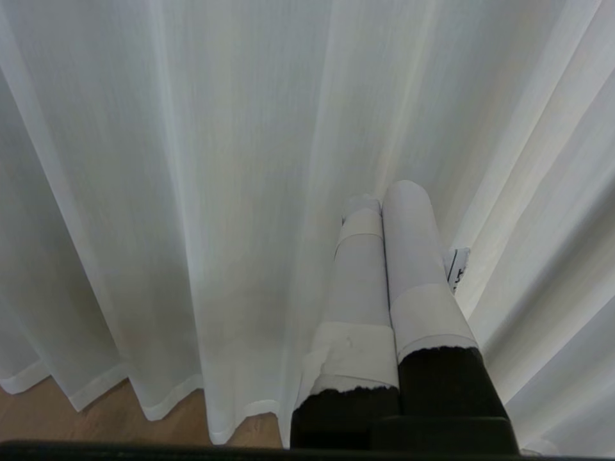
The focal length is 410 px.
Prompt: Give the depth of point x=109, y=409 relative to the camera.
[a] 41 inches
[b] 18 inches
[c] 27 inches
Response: [a] 41 inches

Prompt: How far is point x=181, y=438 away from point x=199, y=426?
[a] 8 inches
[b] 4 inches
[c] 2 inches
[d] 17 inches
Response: [c] 2 inches

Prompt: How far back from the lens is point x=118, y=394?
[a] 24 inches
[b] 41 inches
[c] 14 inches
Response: [b] 41 inches

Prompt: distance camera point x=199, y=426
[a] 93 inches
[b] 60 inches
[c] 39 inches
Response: [c] 39 inches

